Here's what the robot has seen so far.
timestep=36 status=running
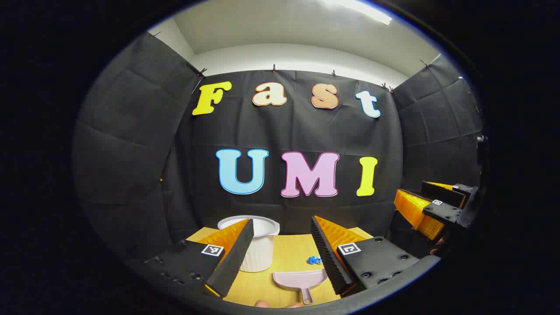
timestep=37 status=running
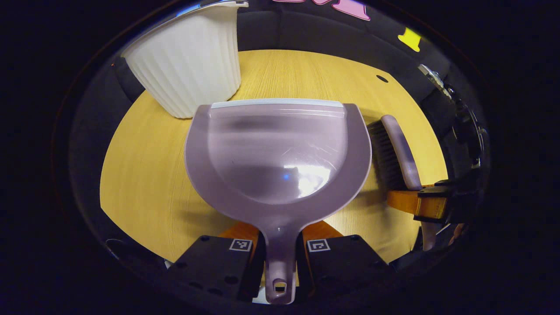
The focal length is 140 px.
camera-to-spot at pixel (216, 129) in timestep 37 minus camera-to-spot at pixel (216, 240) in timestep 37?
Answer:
Around 7.0 cm
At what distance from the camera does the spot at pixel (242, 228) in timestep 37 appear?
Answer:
Around 9.7 cm
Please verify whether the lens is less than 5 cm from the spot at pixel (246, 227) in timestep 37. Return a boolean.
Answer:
False
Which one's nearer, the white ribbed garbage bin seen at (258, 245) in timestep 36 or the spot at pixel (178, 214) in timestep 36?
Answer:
The white ribbed garbage bin seen at (258, 245) in timestep 36
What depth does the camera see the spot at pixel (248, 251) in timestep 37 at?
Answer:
Around 6.3 cm
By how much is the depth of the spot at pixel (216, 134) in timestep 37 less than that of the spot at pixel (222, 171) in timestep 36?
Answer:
68.6 cm
